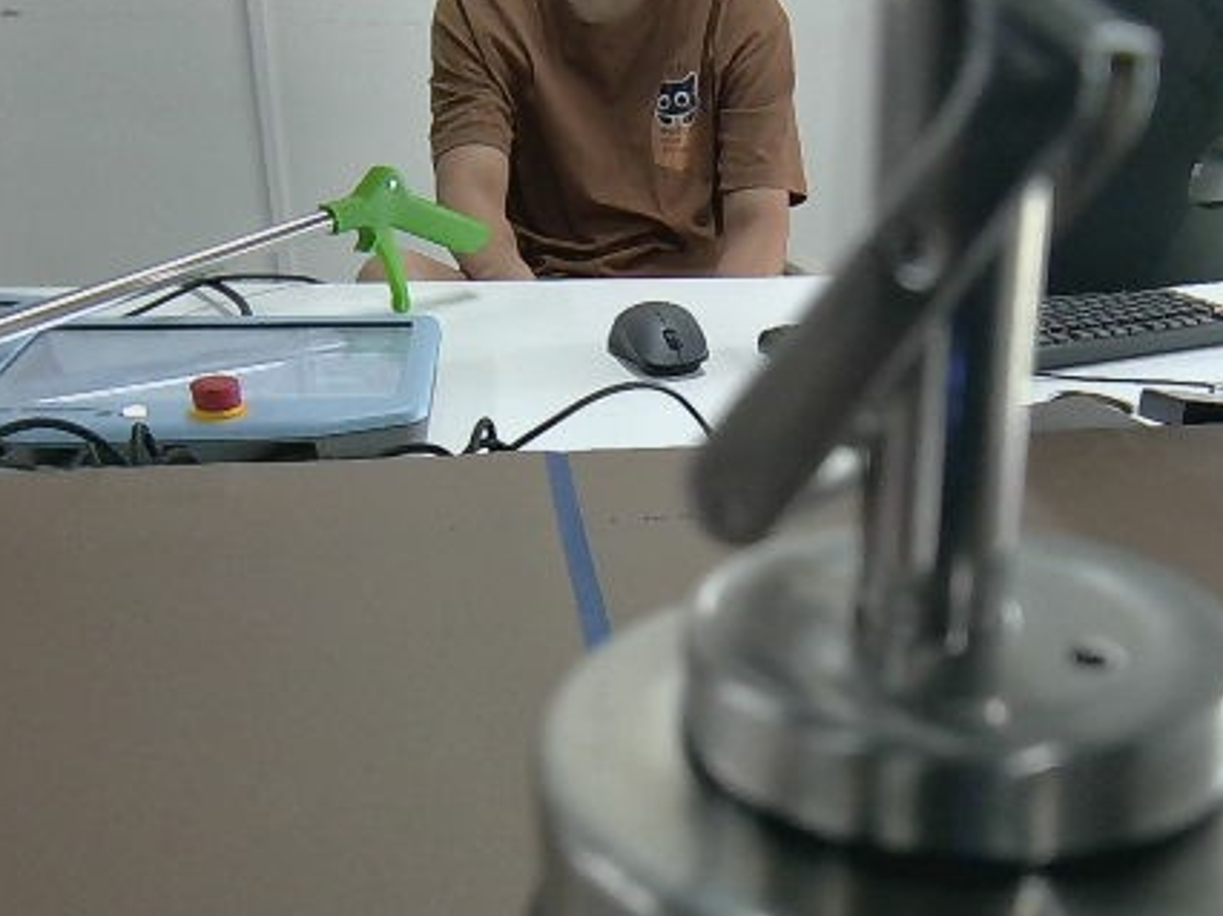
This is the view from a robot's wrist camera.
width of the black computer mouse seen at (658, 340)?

78mm or so.

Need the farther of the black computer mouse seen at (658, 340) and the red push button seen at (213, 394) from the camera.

The black computer mouse sits farther back.

